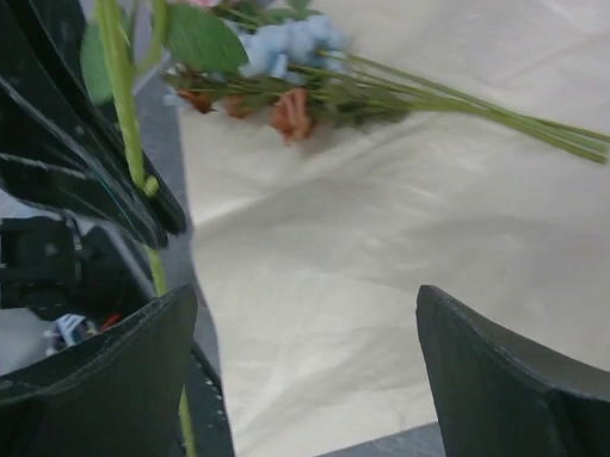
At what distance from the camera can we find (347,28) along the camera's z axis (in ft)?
1.792

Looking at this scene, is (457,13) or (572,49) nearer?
(572,49)

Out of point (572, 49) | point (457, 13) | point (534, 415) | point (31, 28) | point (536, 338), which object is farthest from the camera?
point (457, 13)

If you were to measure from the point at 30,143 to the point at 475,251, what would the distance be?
1.109 ft

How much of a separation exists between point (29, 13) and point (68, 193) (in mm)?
72

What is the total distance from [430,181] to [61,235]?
0.363 metres

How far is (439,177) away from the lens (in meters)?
0.437

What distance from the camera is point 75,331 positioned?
1.867ft

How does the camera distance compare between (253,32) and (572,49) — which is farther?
(253,32)

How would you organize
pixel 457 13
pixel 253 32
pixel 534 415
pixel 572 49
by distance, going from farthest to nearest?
pixel 253 32 > pixel 457 13 > pixel 572 49 > pixel 534 415

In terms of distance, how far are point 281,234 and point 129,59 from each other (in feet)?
1.113

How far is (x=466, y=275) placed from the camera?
39.7 cm

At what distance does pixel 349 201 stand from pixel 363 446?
0.741 ft

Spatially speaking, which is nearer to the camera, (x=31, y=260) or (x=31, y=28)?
(x=31, y=28)

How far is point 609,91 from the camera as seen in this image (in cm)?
39.8

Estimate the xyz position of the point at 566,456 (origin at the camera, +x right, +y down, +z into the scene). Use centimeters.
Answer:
(3.6, 3.1, 6.3)

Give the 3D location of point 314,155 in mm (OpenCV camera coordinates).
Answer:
(10, -78, 504)

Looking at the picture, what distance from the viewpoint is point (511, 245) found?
1.282 ft

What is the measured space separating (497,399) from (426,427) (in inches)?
12.56

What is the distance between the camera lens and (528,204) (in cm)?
39.6

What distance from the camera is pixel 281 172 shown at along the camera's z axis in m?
0.517

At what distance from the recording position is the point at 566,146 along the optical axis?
15.60 inches

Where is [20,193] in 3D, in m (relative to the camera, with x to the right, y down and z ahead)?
(-0.124, -0.015, 0.204)
